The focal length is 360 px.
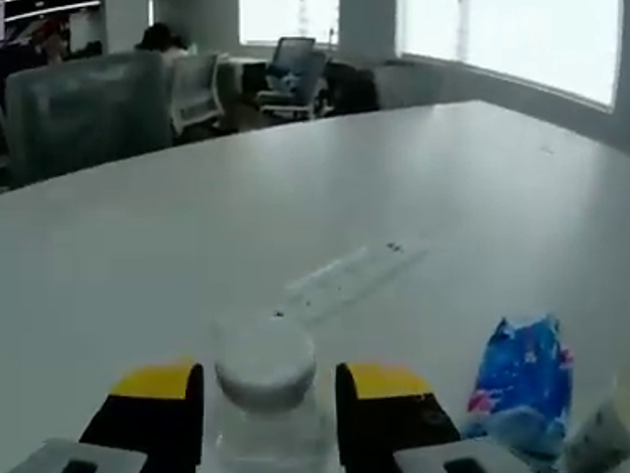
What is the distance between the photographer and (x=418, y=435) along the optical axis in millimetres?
69

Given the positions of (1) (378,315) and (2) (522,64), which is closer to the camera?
(1) (378,315)

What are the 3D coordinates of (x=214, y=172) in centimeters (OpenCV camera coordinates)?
(-18.2, -11.4, 62.2)

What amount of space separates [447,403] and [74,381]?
33.8 cm

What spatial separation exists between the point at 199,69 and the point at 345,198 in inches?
79.36

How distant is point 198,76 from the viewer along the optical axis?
2079 millimetres

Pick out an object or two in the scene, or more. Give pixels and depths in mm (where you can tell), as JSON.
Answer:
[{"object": "clear water bottle", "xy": [263, 418]}, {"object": "cup", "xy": [612, 423]}, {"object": "pack", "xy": [523, 376], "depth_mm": 256}]

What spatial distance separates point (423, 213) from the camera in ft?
1.671

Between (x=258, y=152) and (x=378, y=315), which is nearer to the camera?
(x=378, y=315)

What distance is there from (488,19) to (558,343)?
7.277 feet

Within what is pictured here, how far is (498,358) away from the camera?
28.3 cm

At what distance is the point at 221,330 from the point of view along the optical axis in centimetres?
33.4

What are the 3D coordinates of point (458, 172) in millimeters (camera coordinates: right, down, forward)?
(271, -113, 622)

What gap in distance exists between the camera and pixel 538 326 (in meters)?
0.303

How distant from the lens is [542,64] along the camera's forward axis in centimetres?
160.8

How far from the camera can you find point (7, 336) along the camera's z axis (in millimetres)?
285

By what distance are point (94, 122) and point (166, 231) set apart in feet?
1.661

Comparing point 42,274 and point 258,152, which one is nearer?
point 42,274
